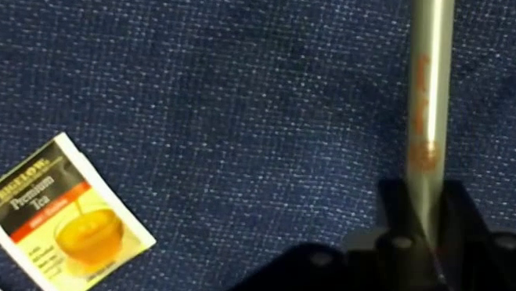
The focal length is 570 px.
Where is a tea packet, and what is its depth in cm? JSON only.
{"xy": [61, 220], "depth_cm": 25.3}
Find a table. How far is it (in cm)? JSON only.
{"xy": [247, 68], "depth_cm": 23.9}
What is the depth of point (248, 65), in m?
0.239
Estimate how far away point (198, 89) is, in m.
0.241
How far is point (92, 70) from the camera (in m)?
0.239
